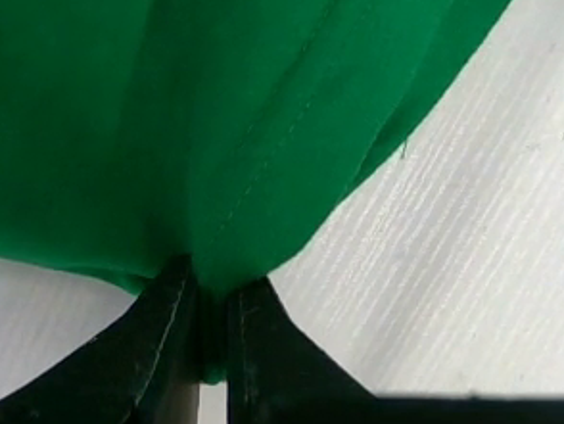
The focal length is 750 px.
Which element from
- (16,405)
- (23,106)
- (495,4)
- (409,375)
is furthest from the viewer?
(409,375)

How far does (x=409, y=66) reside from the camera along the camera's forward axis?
16.2 cm

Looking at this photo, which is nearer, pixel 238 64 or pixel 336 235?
pixel 238 64

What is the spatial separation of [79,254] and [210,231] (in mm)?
28

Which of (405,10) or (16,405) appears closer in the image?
(16,405)

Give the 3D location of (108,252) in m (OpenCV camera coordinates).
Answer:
(-0.036, 0.008, 0.155)

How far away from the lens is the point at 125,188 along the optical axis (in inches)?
6.06

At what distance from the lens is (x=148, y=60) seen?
0.492 ft

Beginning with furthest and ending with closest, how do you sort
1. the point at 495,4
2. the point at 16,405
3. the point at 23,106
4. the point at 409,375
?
the point at 409,375 → the point at 495,4 → the point at 23,106 → the point at 16,405

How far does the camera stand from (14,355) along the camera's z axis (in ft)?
0.522

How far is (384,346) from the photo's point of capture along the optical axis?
0.652ft

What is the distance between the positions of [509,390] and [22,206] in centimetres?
15.0

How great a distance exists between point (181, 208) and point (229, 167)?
0.043ft

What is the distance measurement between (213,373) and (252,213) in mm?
34

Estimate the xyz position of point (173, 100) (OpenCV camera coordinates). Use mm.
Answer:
(-22, -23, 152)

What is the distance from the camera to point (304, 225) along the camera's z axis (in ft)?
0.531

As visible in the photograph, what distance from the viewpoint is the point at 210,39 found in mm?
151

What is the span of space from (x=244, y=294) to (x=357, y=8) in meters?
0.068

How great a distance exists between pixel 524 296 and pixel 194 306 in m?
0.115

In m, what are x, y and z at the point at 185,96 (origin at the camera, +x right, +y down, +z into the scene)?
(-0.020, -0.024, 0.153)

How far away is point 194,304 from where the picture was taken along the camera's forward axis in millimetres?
133

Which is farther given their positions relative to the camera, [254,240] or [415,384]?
[415,384]

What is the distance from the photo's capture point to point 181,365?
0.118 metres
